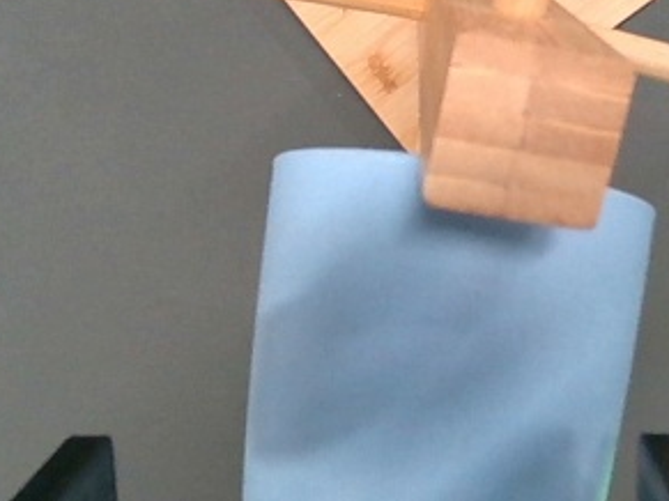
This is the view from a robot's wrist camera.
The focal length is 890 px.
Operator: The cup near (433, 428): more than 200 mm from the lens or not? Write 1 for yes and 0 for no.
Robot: 0
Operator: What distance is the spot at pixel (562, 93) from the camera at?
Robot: 113 mm
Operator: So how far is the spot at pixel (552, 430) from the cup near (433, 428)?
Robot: 20 mm
